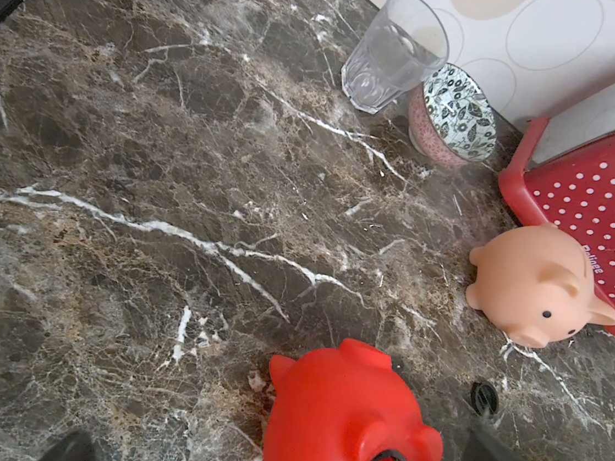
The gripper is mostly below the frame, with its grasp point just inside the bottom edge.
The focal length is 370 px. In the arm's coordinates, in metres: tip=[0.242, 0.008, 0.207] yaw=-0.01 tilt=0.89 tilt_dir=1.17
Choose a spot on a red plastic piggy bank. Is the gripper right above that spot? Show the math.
Red plastic piggy bank: pixel (349, 445)
Spot straight below the gripper: (160, 406)
Offset right in the picture ~ 0.091 m
Offset up in the picture ~ -0.016 m
Picture right, in the arm's axes = (cos(yaw), sin(yaw)) = (cos(-0.01), sin(-0.01)) = (1.000, -0.010)
Picture up, in the arm's axes = (-sin(yaw), cos(yaw)) = (0.010, 1.000)
Move = offset right * picture right + offset up * picture up = 0.091 * (1.000, -0.010) + (-0.016) * (0.010, 1.000) = (0.091, -0.017) m
Goal = tip + move = (0.242, 0.008) + (0.091, -0.017) = (0.333, -0.009) m
Length of the move = sqrt(0.091**2 + (-0.017)**2) = 0.093 m
Lined up (within 0.02 m)? 0.093 >= 0.02, so no
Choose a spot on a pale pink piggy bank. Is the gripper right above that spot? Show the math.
Pale pink piggy bank: pixel (532, 287)
Spot straight below the gripper: (160, 406)
Offset right in the picture ~ 0.328 m
Offset up in the picture ~ 0.095 m
Picture right, in the arm's axes = (cos(yaw), sin(yaw)) = (cos(-0.01), sin(-0.01)) = (1.000, -0.010)
Picture up, in the arm's axes = (-sin(yaw), cos(yaw)) = (0.010, 1.000)
Move = offset right * picture right + offset up * picture up = 0.328 * (1.000, -0.010) + 0.095 * (0.010, 1.000) = (0.329, 0.092) m
Goal = tip + move = (0.242, 0.008) + (0.329, 0.092) = (0.571, 0.100) m
Length of the move = sqrt(0.329**2 + 0.092**2) = 0.342 m
Lined up (within 0.02 m)? 0.342 >= 0.02, so no
